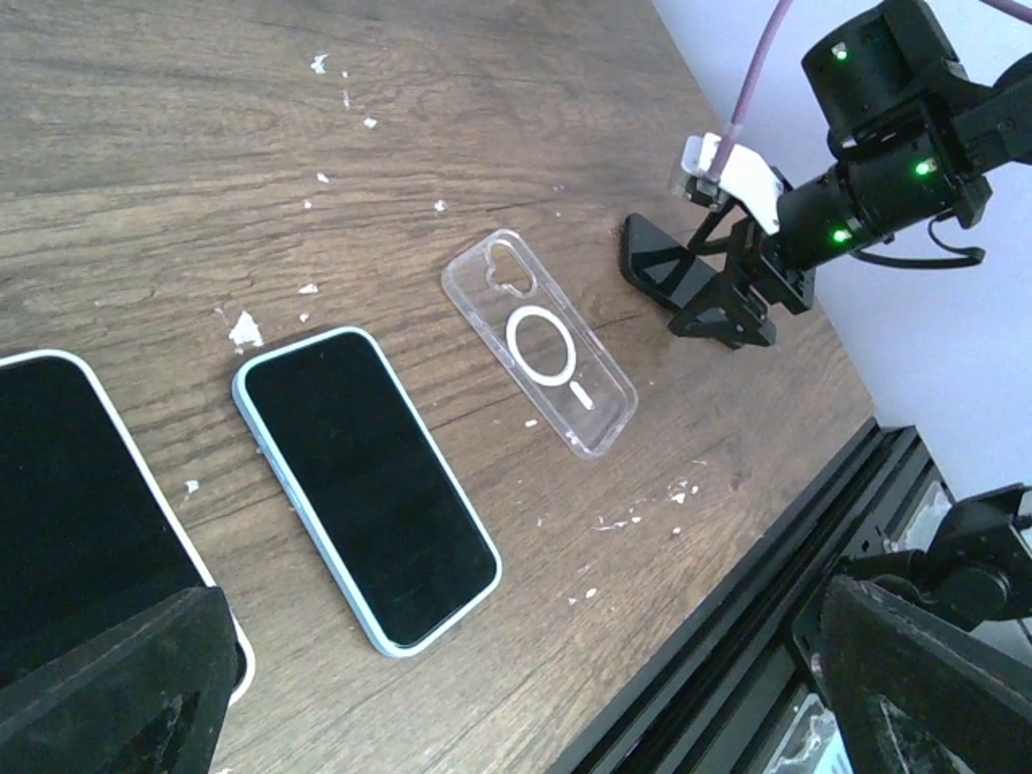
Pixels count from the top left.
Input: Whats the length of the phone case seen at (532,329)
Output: 156 mm
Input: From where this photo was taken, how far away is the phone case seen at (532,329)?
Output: 415 mm
